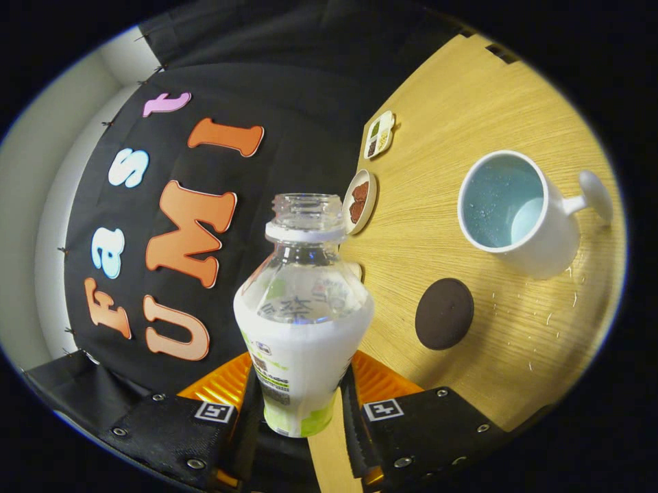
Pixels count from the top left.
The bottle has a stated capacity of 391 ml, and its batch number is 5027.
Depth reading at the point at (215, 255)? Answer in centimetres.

68.4 cm

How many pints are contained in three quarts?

Three quarts contain six pints.

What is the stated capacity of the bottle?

391 ml

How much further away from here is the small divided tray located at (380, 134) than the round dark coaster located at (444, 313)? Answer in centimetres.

38.7 cm

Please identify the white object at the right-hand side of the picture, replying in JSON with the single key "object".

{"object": "mug"}

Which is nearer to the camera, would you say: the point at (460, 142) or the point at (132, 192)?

the point at (460, 142)

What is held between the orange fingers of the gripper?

A clear plastic bottle

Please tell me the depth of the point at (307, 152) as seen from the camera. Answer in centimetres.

76.8 cm

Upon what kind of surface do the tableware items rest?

They rest on a light-coloured tabletop with a wood-grain finish.

